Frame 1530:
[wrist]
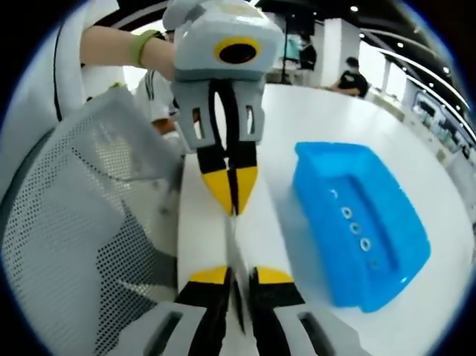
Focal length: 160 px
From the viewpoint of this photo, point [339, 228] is 9.5cm away.
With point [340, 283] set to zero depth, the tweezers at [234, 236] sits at 5.8cm.
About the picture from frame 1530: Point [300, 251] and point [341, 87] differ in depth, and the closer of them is point [300, 251].
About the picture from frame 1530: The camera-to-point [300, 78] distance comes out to 155.0cm.
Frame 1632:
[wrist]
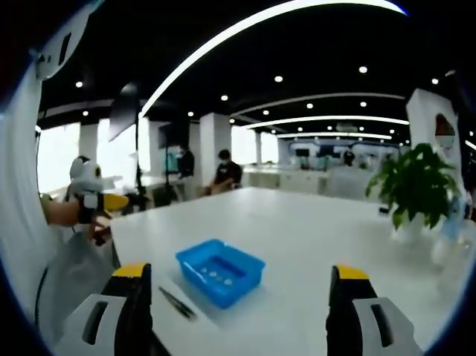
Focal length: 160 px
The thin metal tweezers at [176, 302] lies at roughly 22.7cm from the camera.
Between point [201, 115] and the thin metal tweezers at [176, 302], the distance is 447.6cm.
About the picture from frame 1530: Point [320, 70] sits 243.4cm from the camera.
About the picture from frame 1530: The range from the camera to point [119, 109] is 12.9cm.
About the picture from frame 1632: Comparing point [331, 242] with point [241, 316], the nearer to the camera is point [241, 316].
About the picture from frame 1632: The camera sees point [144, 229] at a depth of 54.2cm.
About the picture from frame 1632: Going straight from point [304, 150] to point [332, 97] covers 213.7cm.
